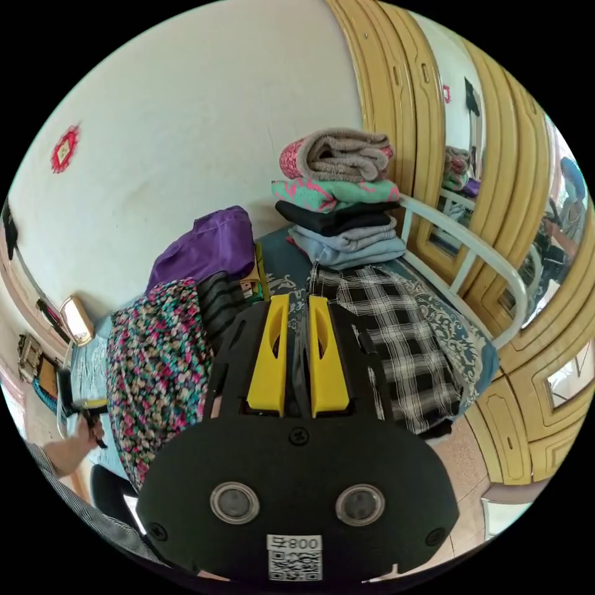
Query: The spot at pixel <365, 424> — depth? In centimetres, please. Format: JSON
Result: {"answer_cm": 4.7}
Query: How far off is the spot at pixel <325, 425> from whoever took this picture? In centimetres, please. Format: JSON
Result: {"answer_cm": 4.8}
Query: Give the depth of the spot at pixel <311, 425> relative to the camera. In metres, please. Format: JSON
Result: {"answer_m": 0.048}
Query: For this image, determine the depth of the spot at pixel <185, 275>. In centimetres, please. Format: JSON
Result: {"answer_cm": 36.8}
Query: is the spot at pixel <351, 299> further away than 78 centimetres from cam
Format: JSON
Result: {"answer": false}
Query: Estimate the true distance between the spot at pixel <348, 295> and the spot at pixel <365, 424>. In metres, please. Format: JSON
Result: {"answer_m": 0.308}
